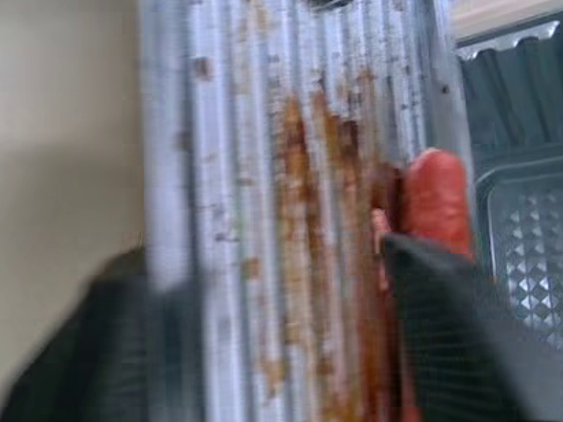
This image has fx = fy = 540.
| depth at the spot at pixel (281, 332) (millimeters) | 105 |
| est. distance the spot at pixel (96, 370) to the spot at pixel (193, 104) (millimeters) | 48 |
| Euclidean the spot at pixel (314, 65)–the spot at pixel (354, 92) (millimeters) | 18 |
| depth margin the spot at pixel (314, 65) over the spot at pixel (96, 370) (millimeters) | 64 |
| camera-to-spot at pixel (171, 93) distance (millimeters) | 91 |
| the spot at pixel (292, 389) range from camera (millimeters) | 104 |
